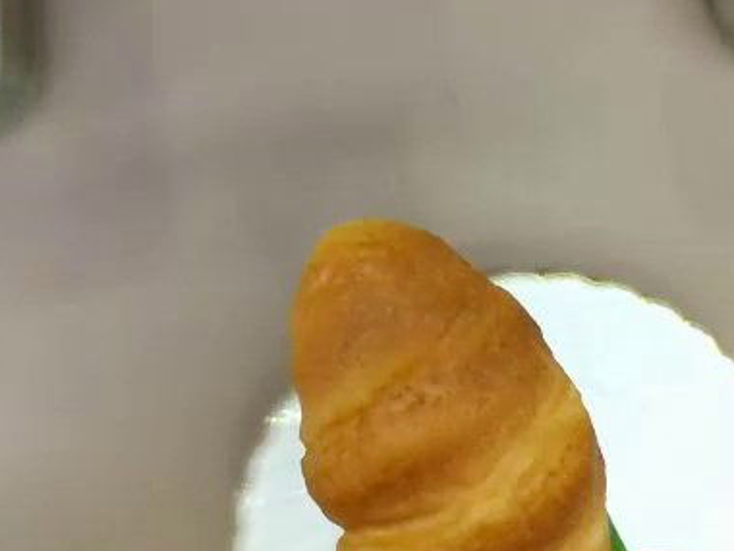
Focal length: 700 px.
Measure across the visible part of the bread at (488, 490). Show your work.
True span ≈ 4.5 cm
Edge pixels: (323, 508), (604, 478)
Apparent span = √((604 − 323)² + (508 − 478)²) = 283 px
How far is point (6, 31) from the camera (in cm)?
17.7
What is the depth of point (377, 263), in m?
0.101
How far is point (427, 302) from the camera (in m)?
0.101
